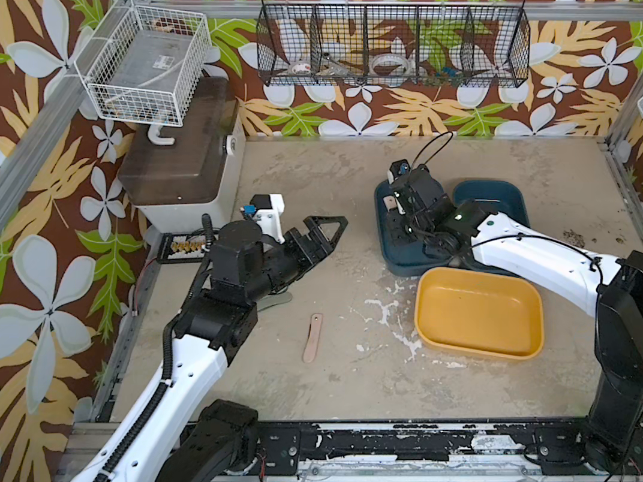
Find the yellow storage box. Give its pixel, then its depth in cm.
(493, 315), 89.9 cm
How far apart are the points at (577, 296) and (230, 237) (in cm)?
43.4
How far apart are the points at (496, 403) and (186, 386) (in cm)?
56.7
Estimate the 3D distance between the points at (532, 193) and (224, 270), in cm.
80.6
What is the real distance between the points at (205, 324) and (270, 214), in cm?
20.5
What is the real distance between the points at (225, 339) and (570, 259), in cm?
42.4
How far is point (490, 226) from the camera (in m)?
0.598
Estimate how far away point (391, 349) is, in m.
0.871
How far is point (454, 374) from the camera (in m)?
0.839
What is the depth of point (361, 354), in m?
0.863
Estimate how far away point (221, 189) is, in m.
0.954
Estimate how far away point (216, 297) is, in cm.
58.8
